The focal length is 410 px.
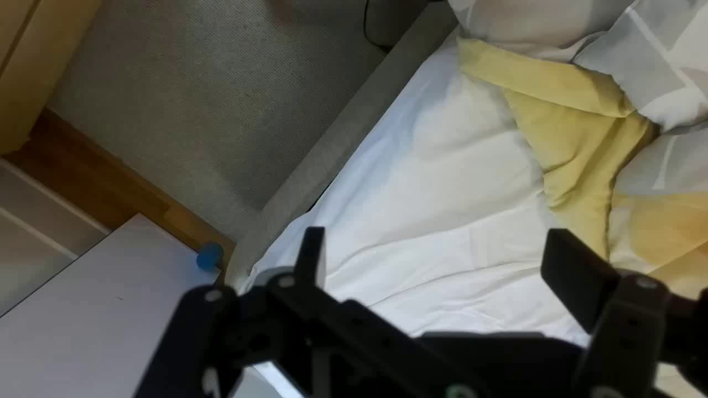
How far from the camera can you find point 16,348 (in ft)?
2.870

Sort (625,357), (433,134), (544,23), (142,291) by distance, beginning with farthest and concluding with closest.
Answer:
(142,291) → (433,134) → (544,23) → (625,357)

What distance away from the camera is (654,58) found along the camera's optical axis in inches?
17.94

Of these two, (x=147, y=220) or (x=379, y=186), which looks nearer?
(x=379, y=186)

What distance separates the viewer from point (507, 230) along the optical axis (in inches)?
26.21

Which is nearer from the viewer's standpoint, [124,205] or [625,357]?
[625,357]

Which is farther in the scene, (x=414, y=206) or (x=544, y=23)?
(x=414, y=206)

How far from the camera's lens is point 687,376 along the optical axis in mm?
113

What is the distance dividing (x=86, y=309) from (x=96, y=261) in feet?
0.506

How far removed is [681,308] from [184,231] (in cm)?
143.8

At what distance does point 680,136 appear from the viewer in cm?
51.4

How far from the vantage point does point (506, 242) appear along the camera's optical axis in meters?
0.676

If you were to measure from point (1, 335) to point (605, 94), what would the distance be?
1.216 meters

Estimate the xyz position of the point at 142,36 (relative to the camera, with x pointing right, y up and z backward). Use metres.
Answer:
(-0.612, 0.473, -1.165)

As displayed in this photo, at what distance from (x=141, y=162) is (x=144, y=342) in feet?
1.841

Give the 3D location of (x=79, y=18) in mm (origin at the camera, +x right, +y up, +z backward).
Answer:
(-723, 477, -1063)

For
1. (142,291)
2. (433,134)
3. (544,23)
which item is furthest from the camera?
(142,291)

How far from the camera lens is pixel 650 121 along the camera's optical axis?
1.776ft

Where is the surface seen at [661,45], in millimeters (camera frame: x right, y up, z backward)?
(336, 171, -446)

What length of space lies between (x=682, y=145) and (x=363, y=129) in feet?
1.778

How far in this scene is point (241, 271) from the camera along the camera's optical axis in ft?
3.229

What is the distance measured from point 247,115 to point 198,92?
157 mm

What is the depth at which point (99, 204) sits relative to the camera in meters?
1.318
